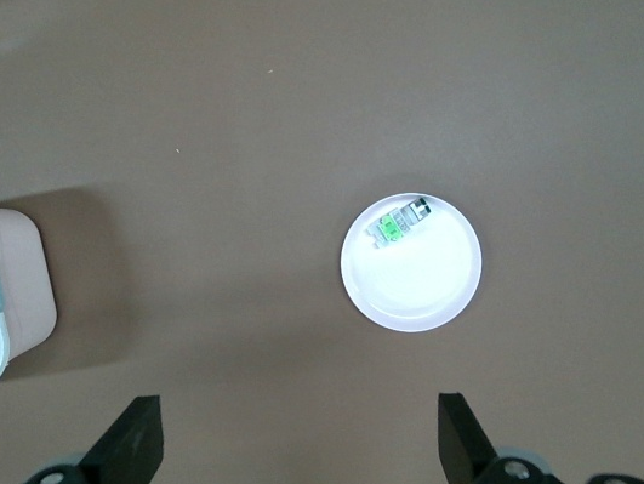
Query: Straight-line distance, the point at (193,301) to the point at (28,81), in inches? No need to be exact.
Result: 15
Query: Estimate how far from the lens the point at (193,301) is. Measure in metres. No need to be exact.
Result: 0.66
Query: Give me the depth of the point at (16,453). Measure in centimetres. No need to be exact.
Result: 71
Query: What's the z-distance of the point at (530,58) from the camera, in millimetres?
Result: 598
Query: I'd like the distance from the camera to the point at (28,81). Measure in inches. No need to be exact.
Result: 26
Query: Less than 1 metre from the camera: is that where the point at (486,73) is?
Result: yes
